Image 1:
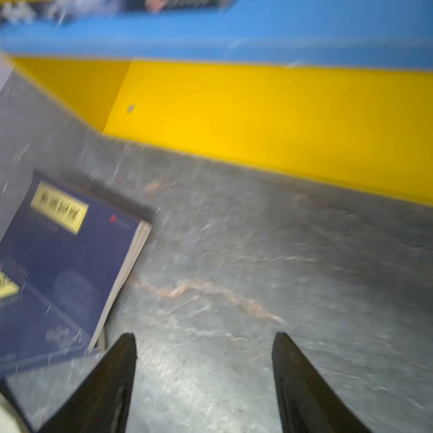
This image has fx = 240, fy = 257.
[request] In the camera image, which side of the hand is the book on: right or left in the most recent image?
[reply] left
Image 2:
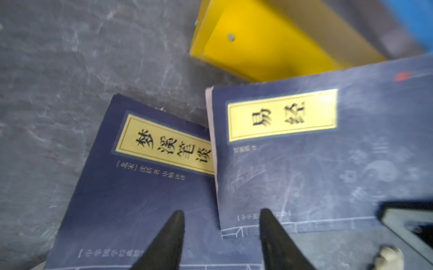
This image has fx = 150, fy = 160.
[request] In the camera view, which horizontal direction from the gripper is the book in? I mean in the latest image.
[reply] right
